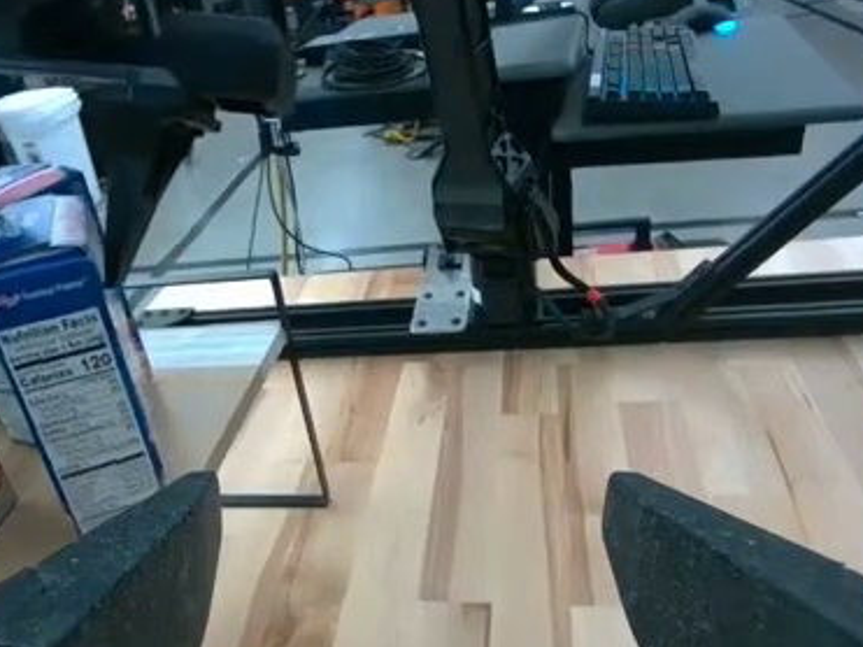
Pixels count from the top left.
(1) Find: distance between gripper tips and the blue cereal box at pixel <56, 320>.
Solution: The blue cereal box at pixel <56, 320> is 19.7cm away.
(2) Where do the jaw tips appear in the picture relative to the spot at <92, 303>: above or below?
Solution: The jaw tips appear below the spot at <92, 303> in the picture.
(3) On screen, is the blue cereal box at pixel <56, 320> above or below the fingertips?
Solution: In the photo, the blue cereal box at pixel <56, 320> is above the fingertips.
